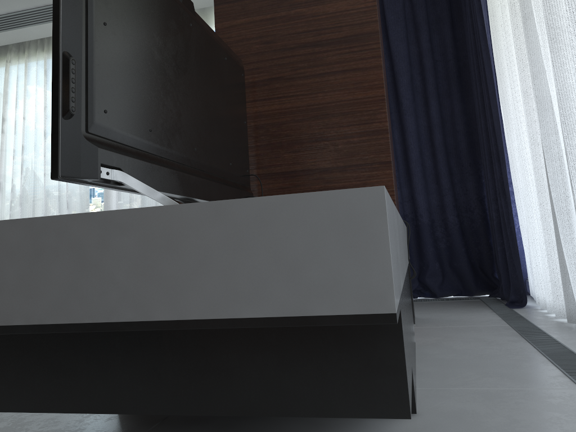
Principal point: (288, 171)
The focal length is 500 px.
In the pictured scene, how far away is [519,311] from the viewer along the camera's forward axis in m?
2.74

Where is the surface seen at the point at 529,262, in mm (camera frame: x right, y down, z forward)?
(1418, 533, 2917)

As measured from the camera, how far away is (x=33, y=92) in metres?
4.83

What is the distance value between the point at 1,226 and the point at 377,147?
1.59 meters

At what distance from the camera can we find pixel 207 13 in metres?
4.40

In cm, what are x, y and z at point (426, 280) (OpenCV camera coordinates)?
(101, 79, 361)

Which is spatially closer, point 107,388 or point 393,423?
point 107,388

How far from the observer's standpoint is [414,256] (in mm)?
3733

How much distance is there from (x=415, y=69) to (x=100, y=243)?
3.47 m

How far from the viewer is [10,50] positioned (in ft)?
16.1

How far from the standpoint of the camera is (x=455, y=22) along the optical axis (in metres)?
3.87

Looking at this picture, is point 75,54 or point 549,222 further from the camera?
point 549,222

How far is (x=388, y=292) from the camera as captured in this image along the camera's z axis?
0.73m

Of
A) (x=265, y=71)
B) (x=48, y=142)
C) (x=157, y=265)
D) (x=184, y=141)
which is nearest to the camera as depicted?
(x=157, y=265)

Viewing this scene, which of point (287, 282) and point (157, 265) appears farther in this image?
point (157, 265)

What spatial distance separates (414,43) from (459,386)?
10.0 ft

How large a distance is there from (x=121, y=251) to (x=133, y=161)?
42cm

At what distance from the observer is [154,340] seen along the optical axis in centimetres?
99

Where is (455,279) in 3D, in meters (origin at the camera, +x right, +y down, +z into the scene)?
(1.23, 0.79, 3.64)

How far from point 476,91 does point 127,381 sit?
3096 millimetres

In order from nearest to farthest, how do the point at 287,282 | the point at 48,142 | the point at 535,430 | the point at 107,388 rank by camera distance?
the point at 287,282
the point at 107,388
the point at 535,430
the point at 48,142

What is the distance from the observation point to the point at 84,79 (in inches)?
42.8

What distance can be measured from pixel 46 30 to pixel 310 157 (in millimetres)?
3528
